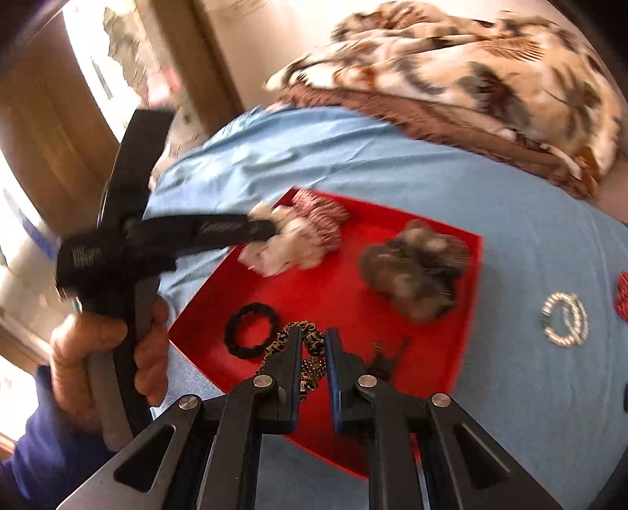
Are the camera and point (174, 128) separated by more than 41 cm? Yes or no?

yes

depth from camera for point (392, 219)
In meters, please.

Approximately 0.251 m.

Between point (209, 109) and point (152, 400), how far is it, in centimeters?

Around 115.5 cm, point to point.

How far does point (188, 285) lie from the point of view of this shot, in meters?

Estimated at 0.281 m.

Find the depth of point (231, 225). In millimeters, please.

The camera is 123 mm from point (231, 225).

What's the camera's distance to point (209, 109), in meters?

About 0.846 m from the camera.

